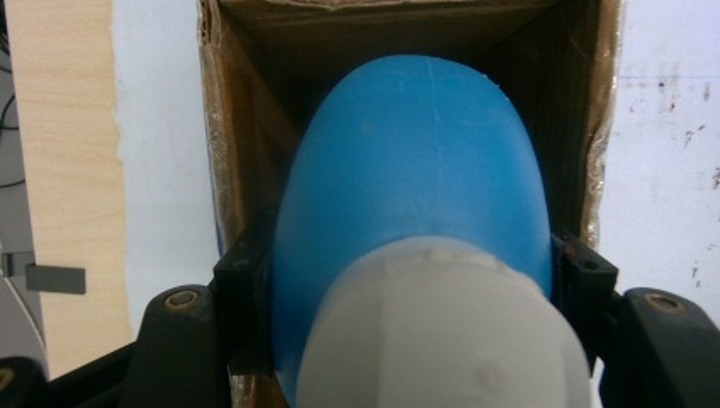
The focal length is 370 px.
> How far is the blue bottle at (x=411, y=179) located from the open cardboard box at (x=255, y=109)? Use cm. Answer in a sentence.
Between the blue bottle at (x=411, y=179) and the open cardboard box at (x=255, y=109), the distance is 7.2 centimeters.
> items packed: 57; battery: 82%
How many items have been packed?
57 items
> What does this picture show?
A black gripper holds a blue plastic container with a whitish top over an open cardboard box on a table.
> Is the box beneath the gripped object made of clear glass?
No, the box is made of cardboard.
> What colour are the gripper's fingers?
Black
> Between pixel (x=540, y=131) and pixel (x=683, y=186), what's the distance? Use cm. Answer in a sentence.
From pixel (x=540, y=131) to pixel (x=683, y=186) it is 22.7 centimeters.
